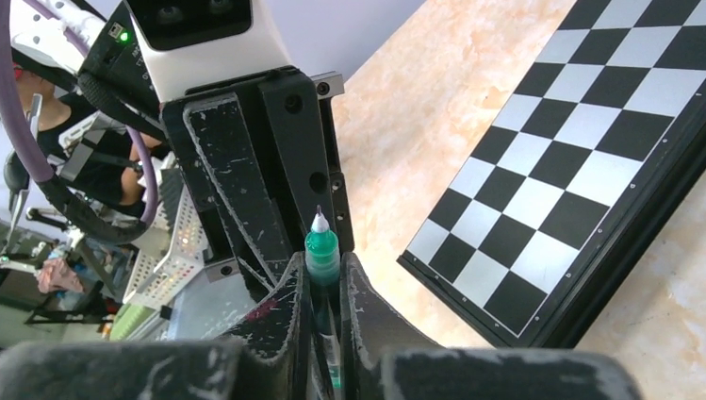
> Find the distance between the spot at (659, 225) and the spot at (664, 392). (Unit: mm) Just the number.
106
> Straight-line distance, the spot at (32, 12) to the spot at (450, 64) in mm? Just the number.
459
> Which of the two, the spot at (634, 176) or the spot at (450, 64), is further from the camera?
spot at (450, 64)
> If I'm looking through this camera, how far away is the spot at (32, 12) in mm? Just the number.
335
